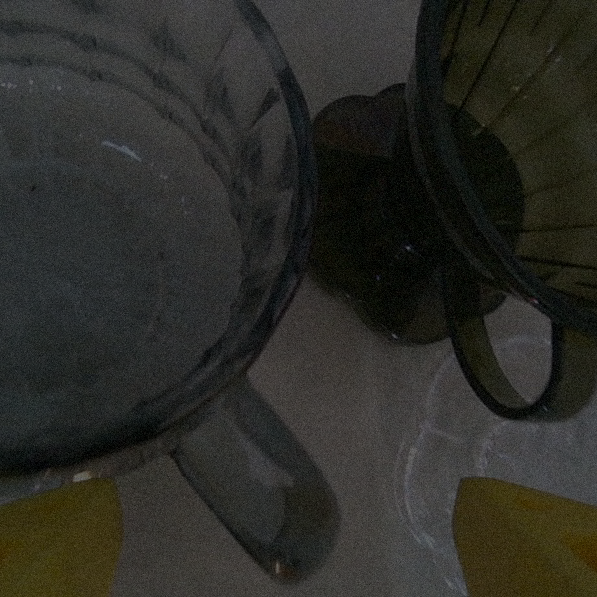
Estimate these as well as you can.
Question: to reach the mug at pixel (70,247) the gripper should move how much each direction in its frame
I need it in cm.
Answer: Left: 6.3 cm; up: 2.5 cm; forward: 7.4 cm.

